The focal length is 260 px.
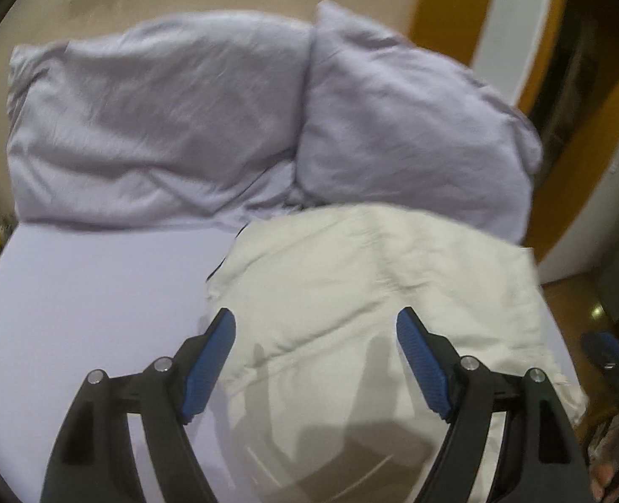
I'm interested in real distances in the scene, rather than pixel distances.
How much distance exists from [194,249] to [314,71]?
29.7 centimetres

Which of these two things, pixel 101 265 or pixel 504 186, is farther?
pixel 504 186

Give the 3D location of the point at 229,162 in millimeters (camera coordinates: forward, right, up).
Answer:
(337, -113, 125)

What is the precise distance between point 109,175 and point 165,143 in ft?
0.37

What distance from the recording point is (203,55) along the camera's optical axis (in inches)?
8.99

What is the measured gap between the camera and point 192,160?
0.32m

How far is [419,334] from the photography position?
0.09 m

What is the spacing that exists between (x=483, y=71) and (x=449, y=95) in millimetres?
224

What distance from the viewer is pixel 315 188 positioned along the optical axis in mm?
391

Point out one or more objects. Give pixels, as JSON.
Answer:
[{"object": "cream padded garment", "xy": [360, 275]}, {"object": "lilac bed sheet", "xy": [86, 316]}]

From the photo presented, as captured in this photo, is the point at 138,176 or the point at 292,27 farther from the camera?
the point at 138,176

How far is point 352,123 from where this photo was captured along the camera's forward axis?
0.32 meters

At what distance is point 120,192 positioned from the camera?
1.003ft

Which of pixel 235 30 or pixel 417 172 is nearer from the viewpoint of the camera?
pixel 235 30

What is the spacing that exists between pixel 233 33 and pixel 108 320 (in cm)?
37.7

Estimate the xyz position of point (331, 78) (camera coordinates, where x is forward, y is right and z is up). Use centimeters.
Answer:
(29.3, 2.9, 23.5)

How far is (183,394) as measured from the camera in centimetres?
6.3

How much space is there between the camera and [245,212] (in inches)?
15.20
